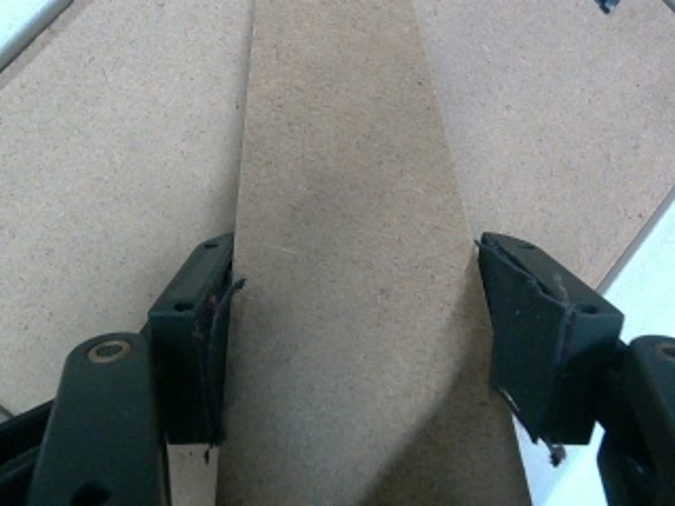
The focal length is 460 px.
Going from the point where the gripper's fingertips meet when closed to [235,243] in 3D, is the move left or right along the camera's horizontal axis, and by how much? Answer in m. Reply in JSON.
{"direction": "left", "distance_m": 0.027}

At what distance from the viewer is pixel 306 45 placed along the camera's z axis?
0.360 feet

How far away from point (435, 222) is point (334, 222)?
0.021 m

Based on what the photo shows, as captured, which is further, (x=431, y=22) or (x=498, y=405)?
(x=431, y=22)

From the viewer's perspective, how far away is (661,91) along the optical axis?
16.2 cm

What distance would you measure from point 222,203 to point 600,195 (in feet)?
0.407

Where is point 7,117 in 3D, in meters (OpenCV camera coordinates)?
(-0.106, -0.044, 0.142)

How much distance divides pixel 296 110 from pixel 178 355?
0.059m

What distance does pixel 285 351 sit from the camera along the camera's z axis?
0.276 ft

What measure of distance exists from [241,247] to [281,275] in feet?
0.034

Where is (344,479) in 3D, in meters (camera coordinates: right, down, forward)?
(0.001, 0.039, 0.078)

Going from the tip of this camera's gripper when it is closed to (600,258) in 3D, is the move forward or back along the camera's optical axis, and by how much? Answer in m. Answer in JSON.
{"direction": "forward", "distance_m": 0.040}

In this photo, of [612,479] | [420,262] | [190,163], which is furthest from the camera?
[190,163]

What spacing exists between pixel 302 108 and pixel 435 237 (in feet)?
0.135

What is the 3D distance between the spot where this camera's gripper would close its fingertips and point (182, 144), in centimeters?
6.5

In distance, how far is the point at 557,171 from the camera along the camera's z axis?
0.156 m

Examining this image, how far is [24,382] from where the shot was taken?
4.69 inches

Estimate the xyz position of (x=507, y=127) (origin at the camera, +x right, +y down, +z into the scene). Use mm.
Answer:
(57, -43, 156)

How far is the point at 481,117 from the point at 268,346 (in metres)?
0.114

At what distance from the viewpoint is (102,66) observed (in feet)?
0.474

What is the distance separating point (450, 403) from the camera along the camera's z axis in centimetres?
8.4

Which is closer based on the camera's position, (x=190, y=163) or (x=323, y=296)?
(x=323, y=296)

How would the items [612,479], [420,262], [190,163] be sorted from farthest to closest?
[190,163] → [420,262] → [612,479]

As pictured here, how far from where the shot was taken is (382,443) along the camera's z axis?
80mm

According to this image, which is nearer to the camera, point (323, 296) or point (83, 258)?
point (323, 296)

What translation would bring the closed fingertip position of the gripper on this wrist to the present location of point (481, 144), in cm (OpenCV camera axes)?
(4.2, -4.3, 4.1)

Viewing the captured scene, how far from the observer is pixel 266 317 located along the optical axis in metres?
0.087
